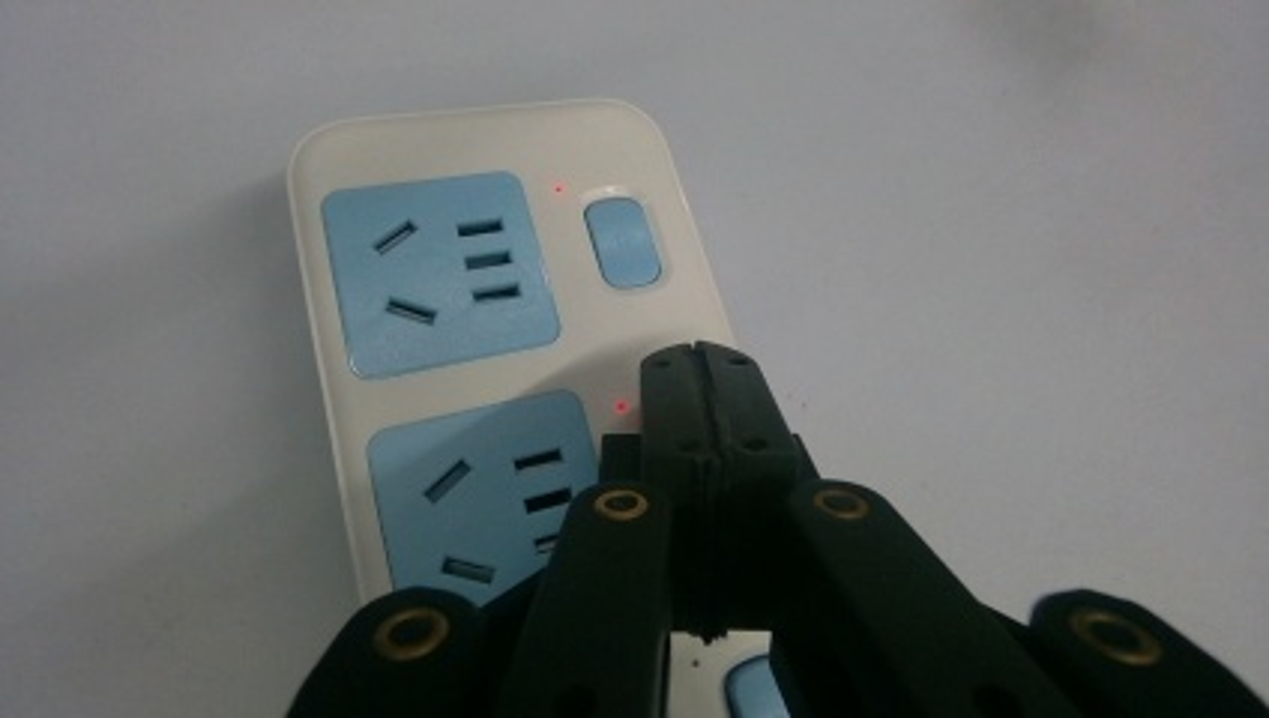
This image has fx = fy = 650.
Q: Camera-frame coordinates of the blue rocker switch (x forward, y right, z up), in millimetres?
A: 120, -2, 22
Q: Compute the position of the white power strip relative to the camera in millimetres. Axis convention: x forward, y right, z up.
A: 115, -35, 34
